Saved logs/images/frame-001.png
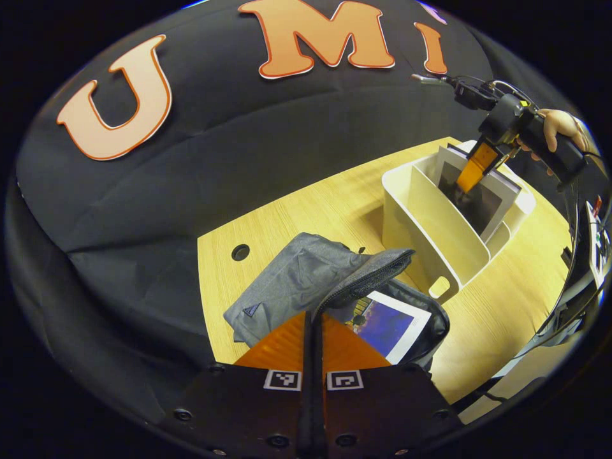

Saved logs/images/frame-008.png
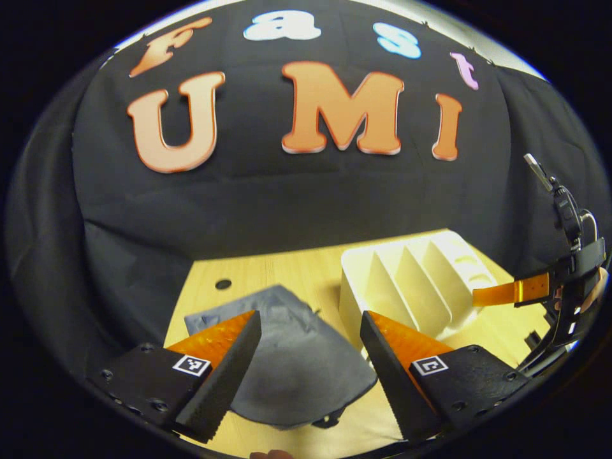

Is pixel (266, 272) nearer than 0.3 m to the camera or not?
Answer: no
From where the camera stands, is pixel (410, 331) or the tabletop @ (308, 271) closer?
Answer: pixel (410, 331)
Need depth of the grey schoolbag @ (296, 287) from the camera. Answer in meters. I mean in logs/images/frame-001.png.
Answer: 0.413
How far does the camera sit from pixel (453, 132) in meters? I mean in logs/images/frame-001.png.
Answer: 0.699
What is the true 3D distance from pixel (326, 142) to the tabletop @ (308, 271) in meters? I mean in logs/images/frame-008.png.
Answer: 0.468
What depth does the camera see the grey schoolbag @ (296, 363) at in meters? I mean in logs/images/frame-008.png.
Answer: 0.315
